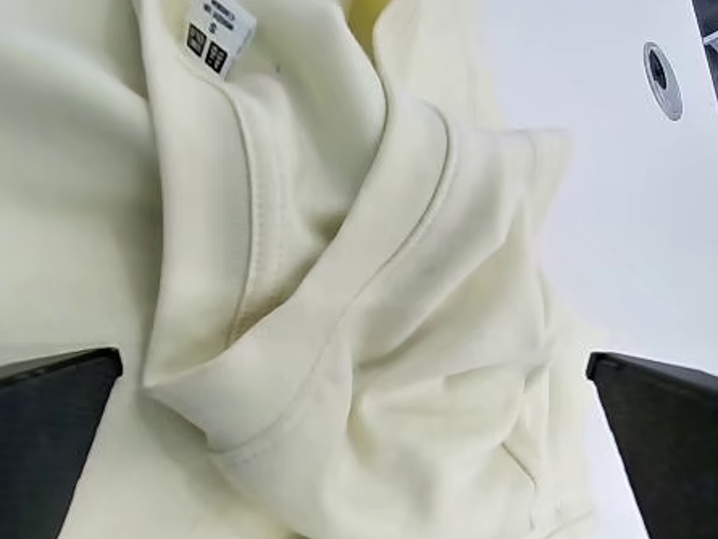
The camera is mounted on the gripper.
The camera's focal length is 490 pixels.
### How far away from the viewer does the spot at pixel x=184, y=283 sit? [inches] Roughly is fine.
4in

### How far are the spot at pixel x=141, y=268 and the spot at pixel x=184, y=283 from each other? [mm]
17mm

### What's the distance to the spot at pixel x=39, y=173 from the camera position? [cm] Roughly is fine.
11cm

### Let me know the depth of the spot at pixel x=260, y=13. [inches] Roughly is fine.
5in

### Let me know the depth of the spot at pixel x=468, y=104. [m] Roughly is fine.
0.23m

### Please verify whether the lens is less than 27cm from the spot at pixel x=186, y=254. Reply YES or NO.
YES

